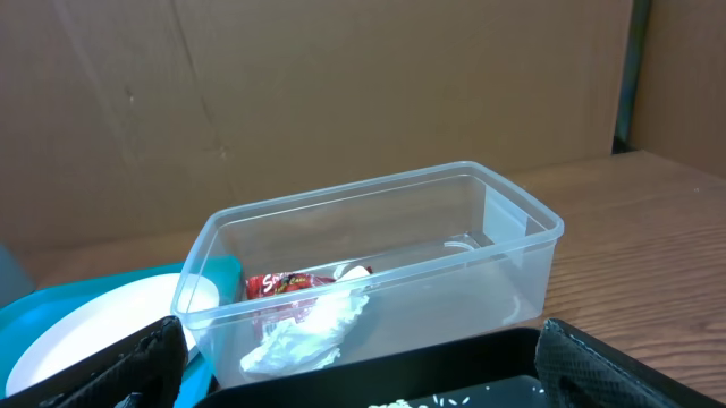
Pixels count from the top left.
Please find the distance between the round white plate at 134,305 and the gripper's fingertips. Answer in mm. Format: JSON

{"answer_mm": 425}

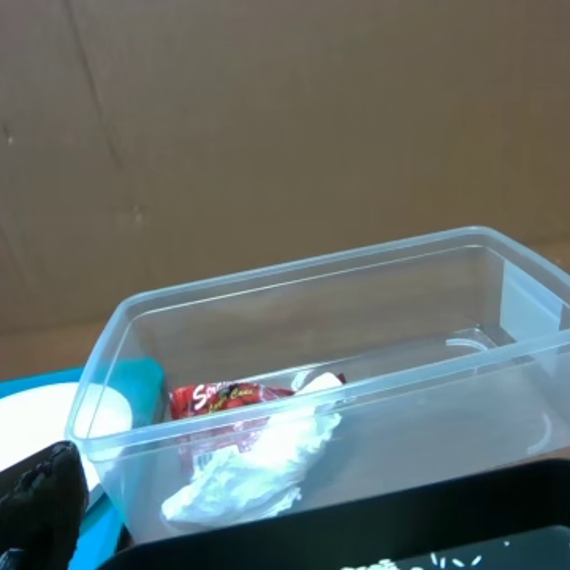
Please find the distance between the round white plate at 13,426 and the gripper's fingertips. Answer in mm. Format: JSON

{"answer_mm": 425}

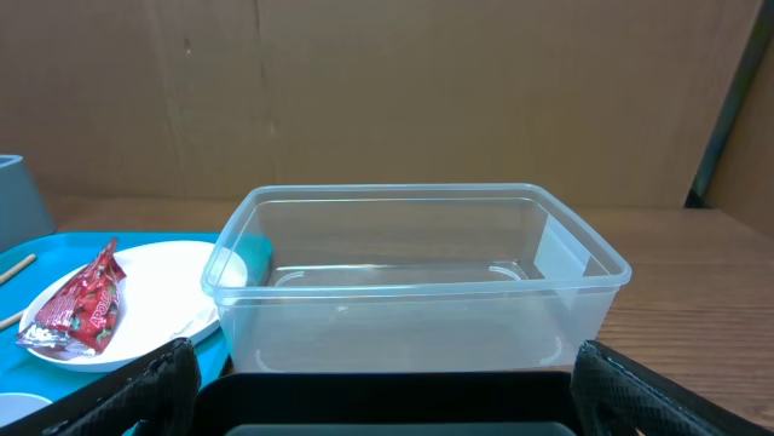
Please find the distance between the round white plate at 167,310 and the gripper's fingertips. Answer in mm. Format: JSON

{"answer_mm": 360}

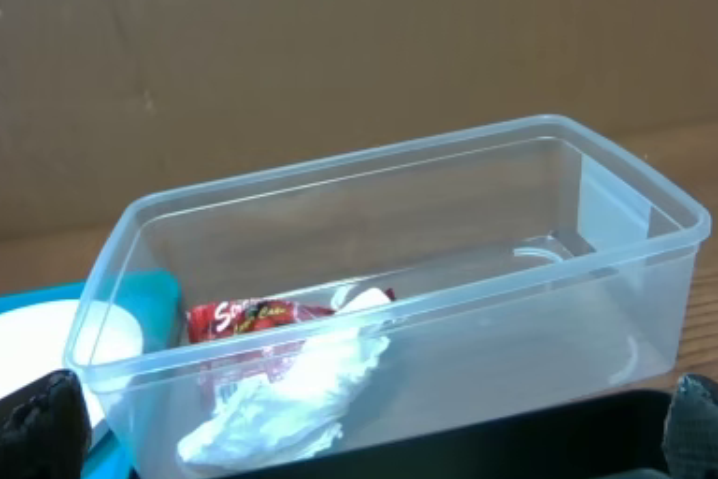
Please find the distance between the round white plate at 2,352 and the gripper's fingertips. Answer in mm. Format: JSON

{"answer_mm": 425}

